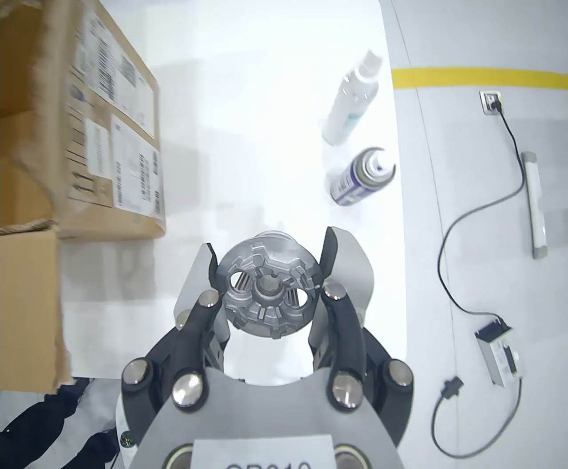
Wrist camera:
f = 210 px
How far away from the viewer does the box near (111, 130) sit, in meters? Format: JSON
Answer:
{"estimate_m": 0.21}
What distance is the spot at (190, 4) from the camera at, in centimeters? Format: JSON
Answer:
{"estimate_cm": 32}
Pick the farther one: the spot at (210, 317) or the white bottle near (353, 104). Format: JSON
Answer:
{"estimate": "white bottle near (353, 104)"}
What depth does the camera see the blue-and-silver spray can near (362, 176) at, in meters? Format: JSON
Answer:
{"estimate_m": 0.22}
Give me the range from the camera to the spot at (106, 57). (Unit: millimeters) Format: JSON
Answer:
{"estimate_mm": 201}
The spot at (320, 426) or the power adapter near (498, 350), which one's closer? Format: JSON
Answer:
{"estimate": "spot at (320, 426)"}
